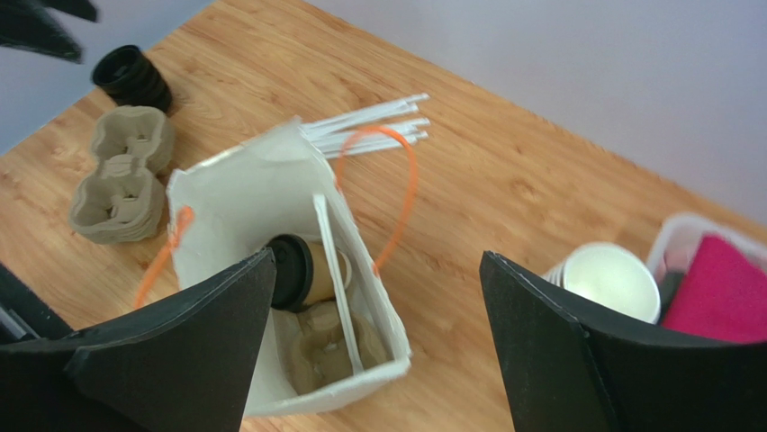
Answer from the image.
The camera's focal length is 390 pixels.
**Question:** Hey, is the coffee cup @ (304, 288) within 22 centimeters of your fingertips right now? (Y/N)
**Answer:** N

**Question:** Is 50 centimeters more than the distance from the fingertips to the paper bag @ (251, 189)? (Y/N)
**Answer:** Y

